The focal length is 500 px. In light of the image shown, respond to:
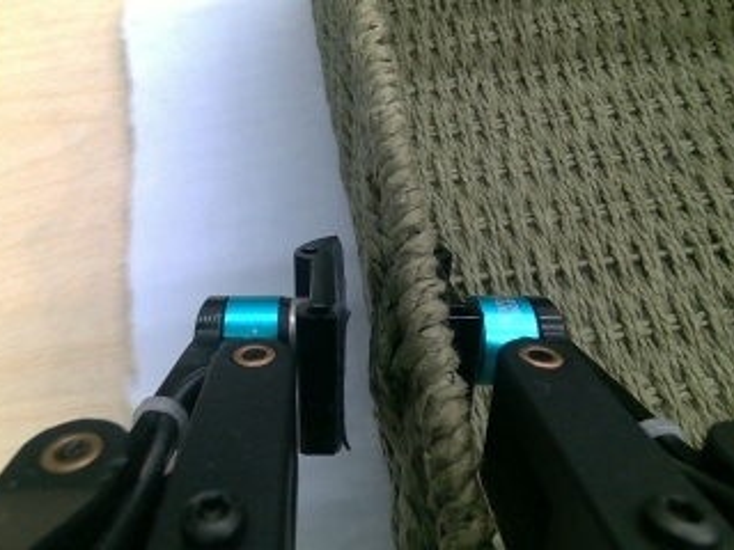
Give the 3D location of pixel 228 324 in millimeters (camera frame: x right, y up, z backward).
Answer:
(-26, -9, -91)

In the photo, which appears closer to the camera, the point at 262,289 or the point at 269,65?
the point at 262,289

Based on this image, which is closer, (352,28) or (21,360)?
(352,28)

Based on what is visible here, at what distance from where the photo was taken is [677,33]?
0.25m

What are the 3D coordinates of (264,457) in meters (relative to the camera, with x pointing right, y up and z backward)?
(-0.012, -0.021, -0.057)

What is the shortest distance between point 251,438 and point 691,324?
0.645ft

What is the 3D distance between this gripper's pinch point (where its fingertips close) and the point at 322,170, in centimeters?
12.4

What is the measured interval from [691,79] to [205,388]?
0.27 m

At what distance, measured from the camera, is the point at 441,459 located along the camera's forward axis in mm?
80

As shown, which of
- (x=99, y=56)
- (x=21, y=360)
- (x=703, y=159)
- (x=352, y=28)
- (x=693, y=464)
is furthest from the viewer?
(x=99, y=56)

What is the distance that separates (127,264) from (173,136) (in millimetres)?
67

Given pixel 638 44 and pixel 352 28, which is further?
pixel 638 44

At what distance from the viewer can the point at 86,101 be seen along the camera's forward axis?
25.4cm

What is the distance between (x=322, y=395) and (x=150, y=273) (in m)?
0.15

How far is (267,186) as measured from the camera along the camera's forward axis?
0.22 meters

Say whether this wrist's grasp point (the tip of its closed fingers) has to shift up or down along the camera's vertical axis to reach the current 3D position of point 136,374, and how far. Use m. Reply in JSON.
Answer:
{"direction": "down", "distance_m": 0.032}

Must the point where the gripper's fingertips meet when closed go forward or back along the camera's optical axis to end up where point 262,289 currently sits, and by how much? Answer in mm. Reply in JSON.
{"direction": "forward", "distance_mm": 89}

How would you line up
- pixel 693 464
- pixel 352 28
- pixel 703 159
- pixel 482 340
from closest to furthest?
1. pixel 693 464
2. pixel 482 340
3. pixel 352 28
4. pixel 703 159

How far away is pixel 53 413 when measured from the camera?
0.19 metres

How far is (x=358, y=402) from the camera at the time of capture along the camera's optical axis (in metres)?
0.18

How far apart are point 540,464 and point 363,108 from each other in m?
0.09

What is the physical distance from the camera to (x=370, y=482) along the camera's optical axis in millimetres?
174

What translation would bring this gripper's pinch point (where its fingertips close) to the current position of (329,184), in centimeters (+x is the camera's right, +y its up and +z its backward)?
(-1.7, 4.8, -10.7)

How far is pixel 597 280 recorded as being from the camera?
20.3cm

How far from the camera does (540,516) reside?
0.07m

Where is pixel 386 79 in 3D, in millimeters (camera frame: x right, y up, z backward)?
(4, 46, -117)

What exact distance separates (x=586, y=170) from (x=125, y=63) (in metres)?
0.24
